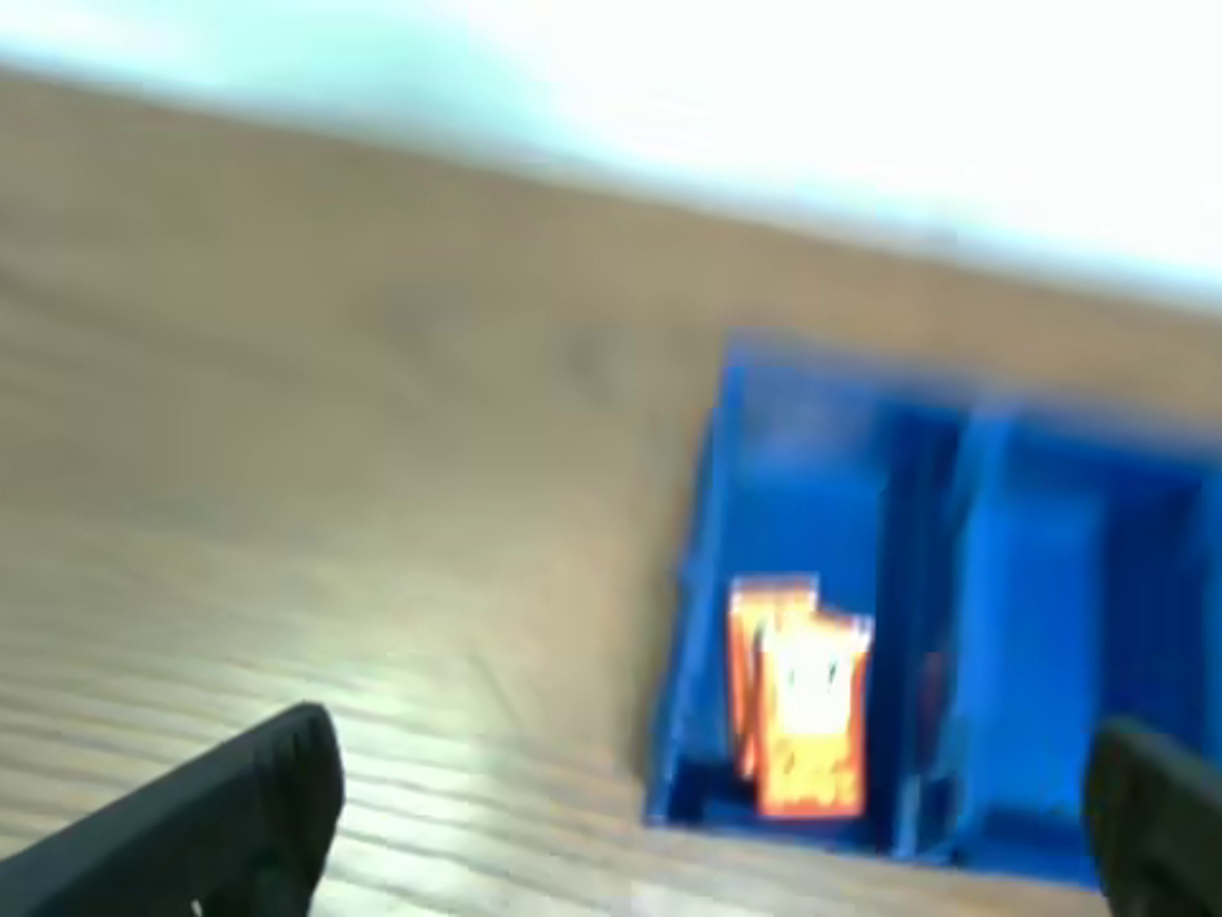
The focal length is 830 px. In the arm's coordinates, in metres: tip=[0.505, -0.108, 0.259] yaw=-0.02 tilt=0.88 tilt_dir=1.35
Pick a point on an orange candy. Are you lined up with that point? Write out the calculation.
Orange candy: pixel (795, 701)
Going straight down, the gripper lands at: (578, 780)
Error right in the picture: about 0.073 m
Error up in the picture: about 0.029 m
Picture right, in the arm's axes = (cos(yaw), sin(yaw)) = (cos(-0.02), sin(-0.02)) = (1.000, -0.020)
Picture up, in the arm's axes = (-sin(yaw), cos(yaw)) = (0.020, 1.000)
Move = error right * picture right + error up * picture up = 0.073 * (1.000, -0.020) + 0.029 * (0.020, 1.000) = (0.074, 0.028) m
New position = tip + move = (0.505, -0.108) + (0.074, 0.028) = (0.579, -0.080) m
Distance to move = sqrt(0.074^2 + 0.028^2) = 0.079 m
Lined up (within 0.02 m)? 0.079 >= 0.02, so no
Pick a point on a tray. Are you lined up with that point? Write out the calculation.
Tray: pixel (955, 612)
Going straight down, the gripper lands at: (578, 780)
Error right in the picture: about 0.124 m
Error up in the picture: about 0.060 m
Picture right, in the arm's axes = (cos(yaw), sin(yaw)) = (cos(-0.02), sin(-0.02)) = (1.000, -0.020)
Picture up, in the arm's axes = (-sin(yaw), cos(yaw)) = (0.020, 1.000)
Move = error right * picture right + error up * picture up = 0.124 * (1.000, -0.020) + 0.060 * (0.020, 1.000) = (0.125, 0.058) m
New position = tip + move = (0.505, -0.108) + (0.125, 0.058) = (0.630, -0.050) m
Distance to move = sqrt(0.125^2 + 0.058^2) = 0.138 m
Lined up (within 0.02 m)? 0.138 >= 0.02, so no
